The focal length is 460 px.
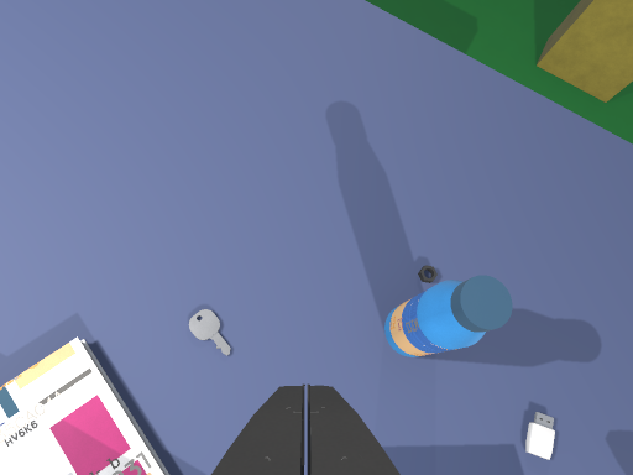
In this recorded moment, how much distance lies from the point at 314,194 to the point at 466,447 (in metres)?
0.23

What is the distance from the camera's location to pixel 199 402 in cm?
33.1

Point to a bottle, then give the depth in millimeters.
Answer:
[448,316], 265 millimeters

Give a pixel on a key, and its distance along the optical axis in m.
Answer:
(208, 329), 0.345 m

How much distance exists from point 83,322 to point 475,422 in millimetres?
306

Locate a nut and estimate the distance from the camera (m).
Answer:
[432,272], 0.383 m

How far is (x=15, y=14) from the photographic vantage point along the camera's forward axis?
0.41 m

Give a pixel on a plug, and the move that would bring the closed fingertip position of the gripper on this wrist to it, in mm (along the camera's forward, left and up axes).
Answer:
[540, 436], offset (226, -174, -110)

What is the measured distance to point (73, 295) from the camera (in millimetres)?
342

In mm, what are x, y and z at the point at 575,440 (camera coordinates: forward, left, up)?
(359, -204, -160)

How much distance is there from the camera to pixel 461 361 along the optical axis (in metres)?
0.37

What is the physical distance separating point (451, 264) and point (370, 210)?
83 mm

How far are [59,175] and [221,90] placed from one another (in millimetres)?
154

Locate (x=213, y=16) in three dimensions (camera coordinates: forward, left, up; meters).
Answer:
(0.439, 0.099, 0.212)

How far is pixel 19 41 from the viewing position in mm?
403

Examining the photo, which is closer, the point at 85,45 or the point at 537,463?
the point at 537,463

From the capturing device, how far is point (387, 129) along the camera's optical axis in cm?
42.6

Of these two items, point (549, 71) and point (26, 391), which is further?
point (549, 71)

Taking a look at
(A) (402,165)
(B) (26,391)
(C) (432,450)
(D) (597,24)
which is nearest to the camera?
(B) (26,391)

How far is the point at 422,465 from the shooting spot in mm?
338

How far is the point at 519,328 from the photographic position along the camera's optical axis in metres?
0.38
